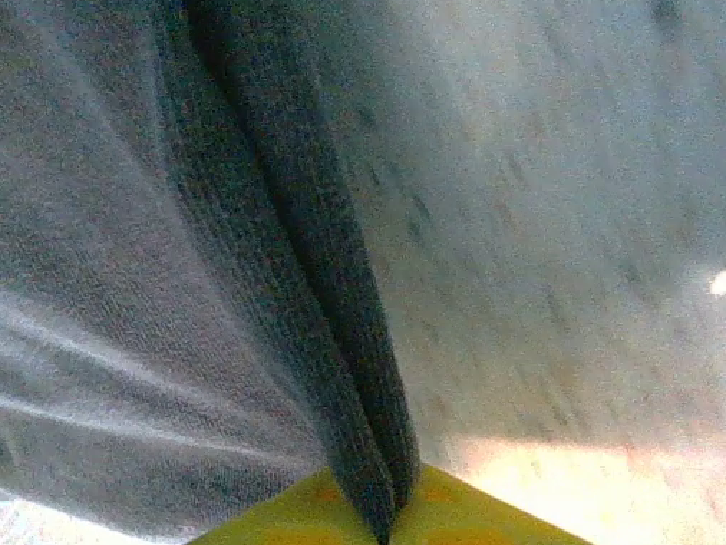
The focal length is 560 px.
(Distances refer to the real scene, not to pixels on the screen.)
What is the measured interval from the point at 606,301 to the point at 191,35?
6.2cm

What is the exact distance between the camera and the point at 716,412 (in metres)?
0.07

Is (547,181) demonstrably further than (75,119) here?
No

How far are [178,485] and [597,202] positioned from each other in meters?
0.12

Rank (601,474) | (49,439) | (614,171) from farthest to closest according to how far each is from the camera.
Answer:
(49,439)
(601,474)
(614,171)

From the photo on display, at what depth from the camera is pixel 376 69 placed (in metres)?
0.07

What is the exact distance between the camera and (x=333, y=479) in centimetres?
8.4

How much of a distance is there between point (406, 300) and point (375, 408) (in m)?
0.02

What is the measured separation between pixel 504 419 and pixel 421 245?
33 millimetres

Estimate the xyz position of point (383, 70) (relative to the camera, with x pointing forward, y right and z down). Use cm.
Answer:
(6.6, 0.2, -2.3)

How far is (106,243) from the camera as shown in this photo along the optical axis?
104 millimetres

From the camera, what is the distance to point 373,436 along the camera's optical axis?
0.08 m

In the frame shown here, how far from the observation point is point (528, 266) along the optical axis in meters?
0.07

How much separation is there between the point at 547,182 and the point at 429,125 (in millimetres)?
15

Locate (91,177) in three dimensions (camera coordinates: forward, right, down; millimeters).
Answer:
(97, -47, -16)

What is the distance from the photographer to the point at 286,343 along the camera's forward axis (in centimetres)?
7.8

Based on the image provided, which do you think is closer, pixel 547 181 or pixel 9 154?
pixel 547 181

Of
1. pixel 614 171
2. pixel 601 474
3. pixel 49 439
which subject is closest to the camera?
pixel 614 171

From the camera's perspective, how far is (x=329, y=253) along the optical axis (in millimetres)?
76

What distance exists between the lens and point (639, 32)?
0.172ft

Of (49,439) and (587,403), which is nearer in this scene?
(587,403)

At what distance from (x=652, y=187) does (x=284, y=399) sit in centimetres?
6.9

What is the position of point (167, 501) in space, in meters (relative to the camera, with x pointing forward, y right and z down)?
(0.144, -0.051, 0.059)
